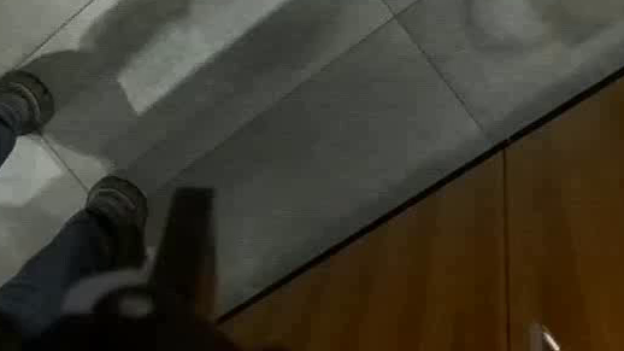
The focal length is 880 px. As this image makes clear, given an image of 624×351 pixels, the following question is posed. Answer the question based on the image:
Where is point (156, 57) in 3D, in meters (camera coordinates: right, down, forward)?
(-0.262, -0.199, 1.468)

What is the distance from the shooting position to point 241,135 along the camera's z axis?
4.901 ft

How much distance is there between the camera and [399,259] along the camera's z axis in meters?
1.226

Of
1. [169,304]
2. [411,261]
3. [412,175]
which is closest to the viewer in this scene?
[169,304]

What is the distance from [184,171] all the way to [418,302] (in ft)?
2.050

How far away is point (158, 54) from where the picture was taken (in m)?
1.465

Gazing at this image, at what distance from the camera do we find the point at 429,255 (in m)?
1.156

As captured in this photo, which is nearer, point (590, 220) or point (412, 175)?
point (590, 220)

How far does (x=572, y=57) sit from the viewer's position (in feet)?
4.314

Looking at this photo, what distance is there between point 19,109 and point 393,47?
62.5 centimetres

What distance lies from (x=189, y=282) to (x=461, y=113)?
1.293 meters

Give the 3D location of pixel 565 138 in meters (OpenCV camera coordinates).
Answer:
(0.337, -0.051, 1.183)

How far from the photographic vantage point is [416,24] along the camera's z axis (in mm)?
1354

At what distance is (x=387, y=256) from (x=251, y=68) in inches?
15.65

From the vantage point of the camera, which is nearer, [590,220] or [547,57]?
[590,220]

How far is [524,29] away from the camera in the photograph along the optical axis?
1.318 metres

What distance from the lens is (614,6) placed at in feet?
4.187

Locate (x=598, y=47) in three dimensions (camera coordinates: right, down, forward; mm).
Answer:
(420, -189, 1301)

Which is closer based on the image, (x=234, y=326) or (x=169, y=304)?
(x=169, y=304)

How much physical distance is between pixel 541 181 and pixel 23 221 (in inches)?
39.18

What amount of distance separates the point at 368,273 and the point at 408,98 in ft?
0.997

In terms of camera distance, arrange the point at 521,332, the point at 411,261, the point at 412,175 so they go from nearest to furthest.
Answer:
the point at 521,332 → the point at 411,261 → the point at 412,175

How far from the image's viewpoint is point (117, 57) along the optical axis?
1.481m
